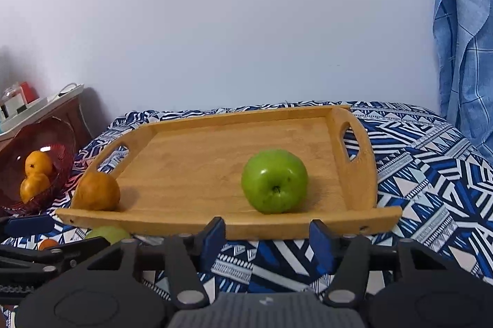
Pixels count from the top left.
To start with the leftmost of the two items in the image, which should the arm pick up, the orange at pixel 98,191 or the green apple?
The orange.
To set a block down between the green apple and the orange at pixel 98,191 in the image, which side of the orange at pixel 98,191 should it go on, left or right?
Right.
